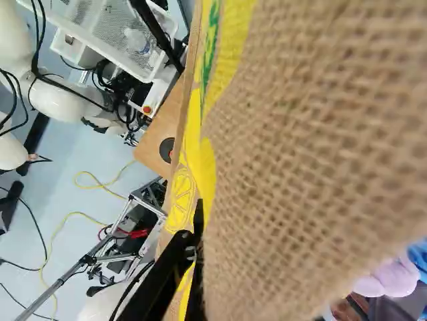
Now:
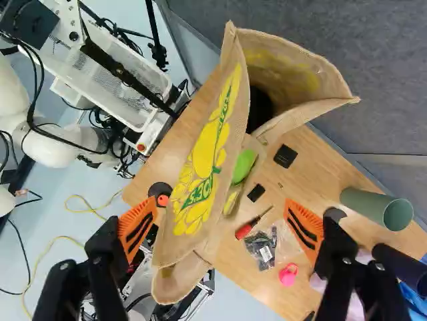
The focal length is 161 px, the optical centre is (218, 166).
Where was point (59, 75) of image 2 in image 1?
[61, 25]
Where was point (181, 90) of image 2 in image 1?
[185, 45]
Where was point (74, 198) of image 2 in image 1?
[82, 174]
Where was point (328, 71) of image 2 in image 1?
out of view
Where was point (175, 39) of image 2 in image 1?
out of view
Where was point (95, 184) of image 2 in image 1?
[102, 159]
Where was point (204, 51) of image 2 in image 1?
out of view
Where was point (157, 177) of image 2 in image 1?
[168, 132]
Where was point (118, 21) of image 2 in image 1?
out of view
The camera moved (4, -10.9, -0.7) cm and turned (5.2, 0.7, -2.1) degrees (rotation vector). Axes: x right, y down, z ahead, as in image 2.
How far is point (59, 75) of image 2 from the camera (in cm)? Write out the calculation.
In image 1: (61, 25)
Lens distortion: too large to triangulate
Depth by eye ≈ 49.5 cm
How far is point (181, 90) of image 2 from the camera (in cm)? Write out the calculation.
In image 1: (185, 45)
Lens distortion: small
Corrected for the turn = (185, 45) rotated by (-5.2, -0.7, 2.1) degrees = (189, 65)
Disparity in y = 65 - 90 = -25 px
Pixels from centre = 65 - 166 = -101 px
Depth = (focal length * move down - pixels from centre * move ahead) / disparity = (161 * (-10.9) - (-101) * (-0.7)) / (-25) = (-1754.9 - 70.7) / (-25) = -1825.6 / (-25) = 73.0 cm
